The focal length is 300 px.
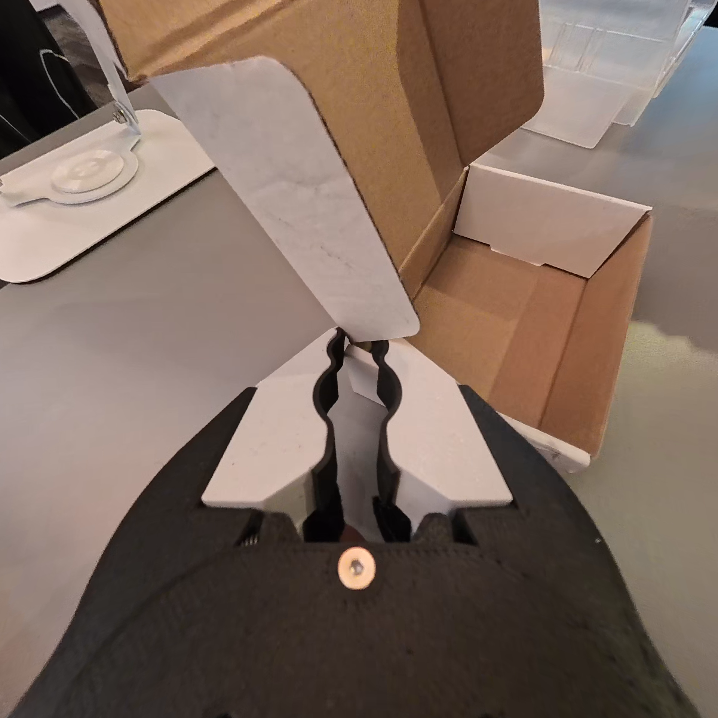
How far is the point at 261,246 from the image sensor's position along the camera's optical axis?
0.24m

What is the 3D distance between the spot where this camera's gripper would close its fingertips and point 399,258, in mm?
45

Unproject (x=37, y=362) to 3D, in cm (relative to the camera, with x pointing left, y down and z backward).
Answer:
(21.4, 0.3, -20.1)

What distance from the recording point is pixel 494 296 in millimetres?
209

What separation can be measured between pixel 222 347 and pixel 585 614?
206mm

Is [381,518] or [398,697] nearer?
[398,697]

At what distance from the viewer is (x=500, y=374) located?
0.18m

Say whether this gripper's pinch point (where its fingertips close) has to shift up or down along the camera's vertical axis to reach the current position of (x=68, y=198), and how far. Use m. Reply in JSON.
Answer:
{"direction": "up", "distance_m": 0.127}

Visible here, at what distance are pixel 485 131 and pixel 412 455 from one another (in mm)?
188

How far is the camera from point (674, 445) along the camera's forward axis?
161 mm

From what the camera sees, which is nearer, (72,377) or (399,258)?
(399,258)

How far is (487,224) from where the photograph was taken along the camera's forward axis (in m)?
0.22

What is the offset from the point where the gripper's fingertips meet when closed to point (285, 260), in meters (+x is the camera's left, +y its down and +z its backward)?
(0.057, -0.061, -0.084)

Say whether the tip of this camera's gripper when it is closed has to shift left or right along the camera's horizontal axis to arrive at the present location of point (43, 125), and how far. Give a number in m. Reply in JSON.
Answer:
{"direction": "left", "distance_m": 0.863}

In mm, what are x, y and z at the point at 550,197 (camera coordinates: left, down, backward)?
(-117, -98, -184)

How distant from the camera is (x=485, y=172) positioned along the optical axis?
7.57 inches

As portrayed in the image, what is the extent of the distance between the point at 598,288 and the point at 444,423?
0.558 feet

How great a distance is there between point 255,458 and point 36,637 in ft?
0.55

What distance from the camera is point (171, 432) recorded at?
176mm

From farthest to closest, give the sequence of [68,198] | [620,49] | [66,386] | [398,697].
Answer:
1. [68,198]
2. [620,49]
3. [66,386]
4. [398,697]

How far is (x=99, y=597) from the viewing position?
0.05 meters

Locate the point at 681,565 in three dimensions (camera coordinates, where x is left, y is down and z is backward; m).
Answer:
(-0.147, 0.094, -0.137)

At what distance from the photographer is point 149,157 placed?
0.992 feet

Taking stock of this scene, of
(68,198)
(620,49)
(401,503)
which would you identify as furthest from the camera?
(68,198)

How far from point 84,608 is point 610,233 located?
26.2cm

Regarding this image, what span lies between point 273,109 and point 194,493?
8.1cm
